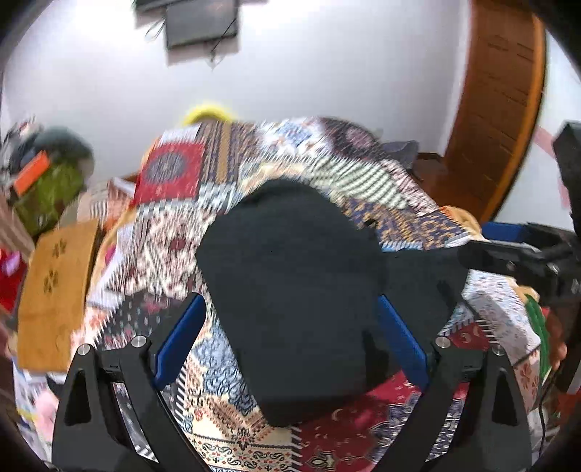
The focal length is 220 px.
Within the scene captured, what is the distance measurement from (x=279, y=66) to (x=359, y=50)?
1.816ft

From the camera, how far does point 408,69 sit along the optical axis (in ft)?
3.797

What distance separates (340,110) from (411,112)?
2.247 ft

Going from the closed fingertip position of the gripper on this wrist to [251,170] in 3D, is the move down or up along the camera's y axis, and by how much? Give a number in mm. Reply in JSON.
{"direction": "up", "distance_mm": 179}

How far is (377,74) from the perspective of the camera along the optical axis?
3.826ft

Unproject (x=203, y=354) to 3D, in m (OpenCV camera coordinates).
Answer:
(-0.099, 0.134, 0.208)

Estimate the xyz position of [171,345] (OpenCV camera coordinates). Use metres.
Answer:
(-0.047, 0.043, 0.069)

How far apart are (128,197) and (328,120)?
74.8 centimetres

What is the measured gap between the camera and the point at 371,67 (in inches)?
44.03

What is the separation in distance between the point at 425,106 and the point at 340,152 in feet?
5.232

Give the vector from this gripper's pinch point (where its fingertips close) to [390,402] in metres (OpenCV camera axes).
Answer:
(0.096, 0.129, 0.026)

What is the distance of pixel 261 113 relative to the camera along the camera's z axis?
1.197 meters

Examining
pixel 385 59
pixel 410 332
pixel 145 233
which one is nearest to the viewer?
pixel 410 332

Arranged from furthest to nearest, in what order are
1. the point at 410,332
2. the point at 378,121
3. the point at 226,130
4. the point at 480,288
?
the point at 378,121
the point at 226,130
the point at 480,288
the point at 410,332

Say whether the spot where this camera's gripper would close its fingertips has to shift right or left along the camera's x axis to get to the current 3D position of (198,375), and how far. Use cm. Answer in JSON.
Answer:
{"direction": "left", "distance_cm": 10.1}

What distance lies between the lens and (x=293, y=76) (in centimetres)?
107.8

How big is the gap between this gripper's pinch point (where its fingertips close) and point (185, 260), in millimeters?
263

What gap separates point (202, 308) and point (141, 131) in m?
1.389

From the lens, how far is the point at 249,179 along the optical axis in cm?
46.1

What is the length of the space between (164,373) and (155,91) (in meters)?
1.369

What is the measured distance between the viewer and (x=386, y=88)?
125.2cm

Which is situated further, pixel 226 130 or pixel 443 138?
pixel 443 138

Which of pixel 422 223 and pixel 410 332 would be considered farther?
pixel 422 223

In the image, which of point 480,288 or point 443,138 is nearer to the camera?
point 480,288

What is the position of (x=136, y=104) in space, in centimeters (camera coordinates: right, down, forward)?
(-88.0, -74.0, 86.6)

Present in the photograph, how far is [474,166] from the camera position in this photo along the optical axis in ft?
4.264

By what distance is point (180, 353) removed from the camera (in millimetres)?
74
